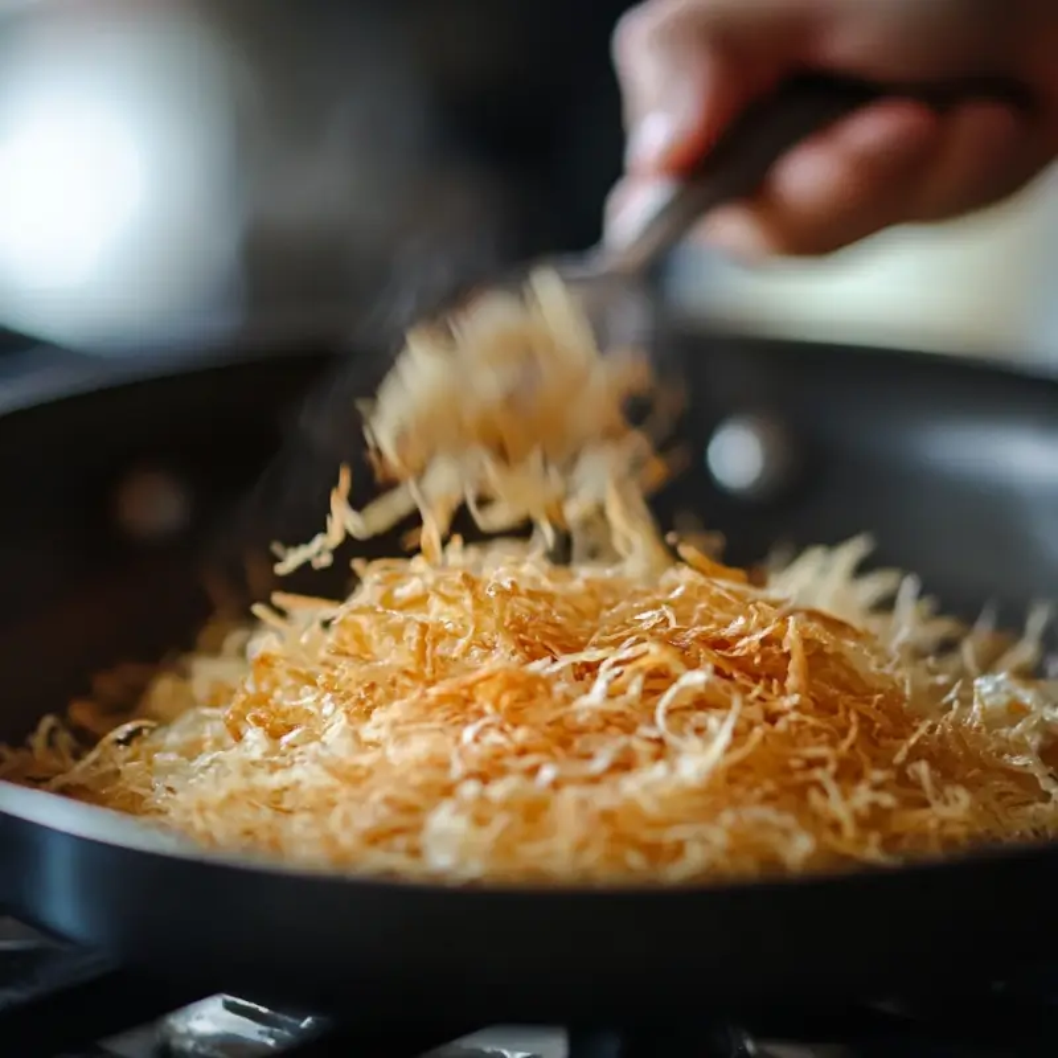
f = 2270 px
Q1. Compute the depth of the dark spatula handle at pixel (769,147) in camera coordinates. Give it in m. Return JSON.
A1. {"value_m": 0.441}

